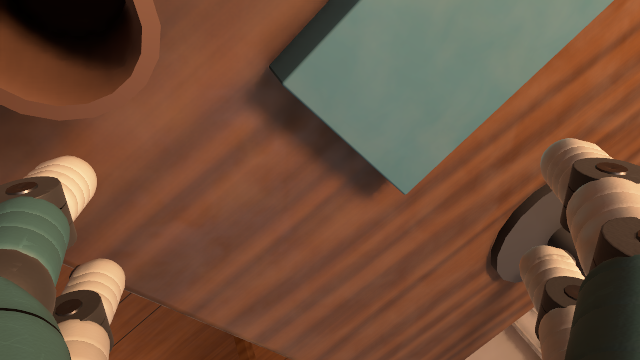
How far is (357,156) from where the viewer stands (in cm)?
36.5

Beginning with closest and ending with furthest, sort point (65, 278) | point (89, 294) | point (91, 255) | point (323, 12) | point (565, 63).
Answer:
point (89, 294), point (323, 12), point (91, 255), point (565, 63), point (65, 278)

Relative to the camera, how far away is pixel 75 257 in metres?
0.317

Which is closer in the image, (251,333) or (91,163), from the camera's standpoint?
(91,163)

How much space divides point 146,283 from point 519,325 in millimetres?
2160

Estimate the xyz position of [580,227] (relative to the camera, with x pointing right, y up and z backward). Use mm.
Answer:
(55, -10, -90)

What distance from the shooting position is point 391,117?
1.027 feet

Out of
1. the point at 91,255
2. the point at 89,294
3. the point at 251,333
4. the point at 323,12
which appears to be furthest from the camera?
the point at 251,333

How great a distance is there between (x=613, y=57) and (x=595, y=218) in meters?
0.424

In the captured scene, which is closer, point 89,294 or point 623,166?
point 623,166

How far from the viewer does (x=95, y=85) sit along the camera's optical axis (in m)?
0.181

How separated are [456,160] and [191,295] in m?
0.279

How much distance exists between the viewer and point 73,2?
0.225m

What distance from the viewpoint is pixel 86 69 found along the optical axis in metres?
0.198

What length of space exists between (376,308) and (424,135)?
261 millimetres

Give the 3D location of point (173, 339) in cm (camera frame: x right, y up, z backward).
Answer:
(-53.4, -58.1, -156.0)

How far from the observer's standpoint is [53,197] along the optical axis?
102 mm

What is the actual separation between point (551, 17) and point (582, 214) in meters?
0.283

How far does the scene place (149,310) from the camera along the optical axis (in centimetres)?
143.3

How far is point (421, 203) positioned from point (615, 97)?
0.240 metres

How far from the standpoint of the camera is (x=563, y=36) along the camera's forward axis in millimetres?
332

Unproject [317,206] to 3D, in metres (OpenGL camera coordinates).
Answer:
(-0.002, -0.024, -0.381)

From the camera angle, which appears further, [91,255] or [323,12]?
[91,255]
